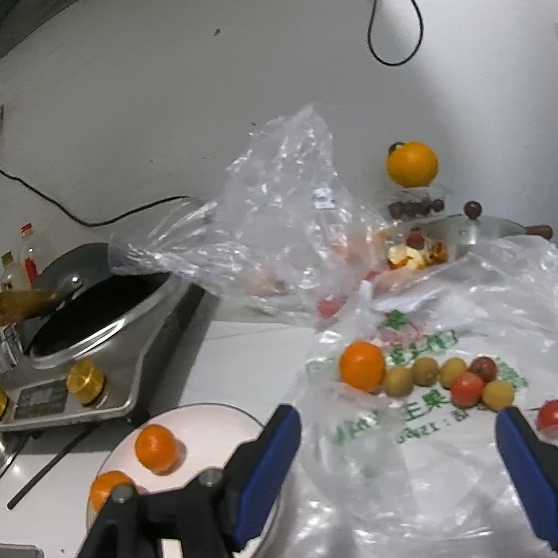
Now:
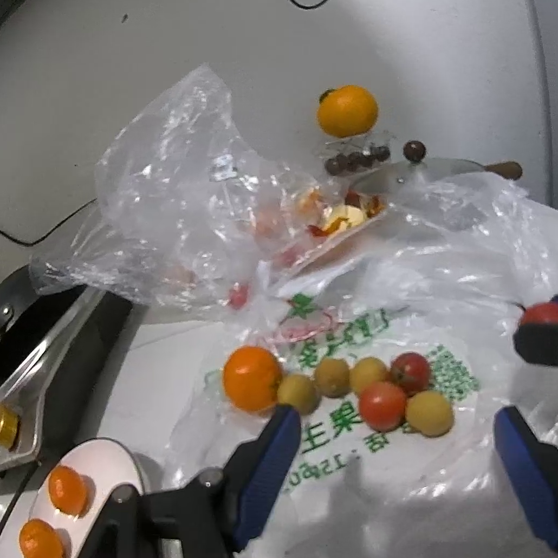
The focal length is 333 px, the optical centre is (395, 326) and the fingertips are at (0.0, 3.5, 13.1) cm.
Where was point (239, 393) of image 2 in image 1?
[356, 375]
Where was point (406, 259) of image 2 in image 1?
[477, 294]
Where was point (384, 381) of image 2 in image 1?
[469, 373]
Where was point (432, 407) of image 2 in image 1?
[502, 392]
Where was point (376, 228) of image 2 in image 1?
[458, 269]
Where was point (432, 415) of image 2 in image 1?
[502, 397]
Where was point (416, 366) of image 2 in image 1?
[490, 365]
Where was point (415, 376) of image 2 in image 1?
[490, 371]
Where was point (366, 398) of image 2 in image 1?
[455, 385]
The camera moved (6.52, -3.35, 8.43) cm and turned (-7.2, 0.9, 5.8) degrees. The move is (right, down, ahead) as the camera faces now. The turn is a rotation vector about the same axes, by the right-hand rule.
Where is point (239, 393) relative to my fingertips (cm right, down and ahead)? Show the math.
In image 1: (356, 375)
Lens distortion: too large to triangulate
Depth by eye ≈ 19.2 cm
Right of the camera ≈ -9.9 cm
Down from the camera ≈ 4.2 cm
Offset = (right, down, depth) - fingertips = (-9.9, 4.2, 19.2) - (0.0, 3.5, 13.1) = (-9.9, 0.7, 6.1) cm
Would closing now pinch that exact spot? no
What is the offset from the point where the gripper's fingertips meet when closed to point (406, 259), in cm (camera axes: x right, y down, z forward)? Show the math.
In image 1: (477, 294)
Lens distortion: small
With the camera's turn undone = (477, 294) rotated by (7.2, -0.9, -5.8) degrees = (467, 243)
Disparity in x = 467 - 406 = 61 px
Pixels from centre = 467 - 395 = 72 px
Depth = (focal length * move right - pixels from centre * move ahead) / disparity = (333 * 6.52 - 72 * 8.43) / 61 = (2171.16 - 606.96) / 61 = 1564.2 / 61 = 25.6 cm
Right of the camera = (x - centre x) * depth / focal length = (406 - 395) * 25.6 / 333 = 0.8 cm
Down from the camera = (y - centre y) * depth / focal length = (259 - 326) * 25.6 / 333 = -5.2 cm
Offset = (right, down, depth) - fingertips = (0.8, -5.2, 25.6) - (0.0, 3.5, 13.1) = (0.8, -8.7, 12.5) cm
Would closing now pinch that exact spot? no
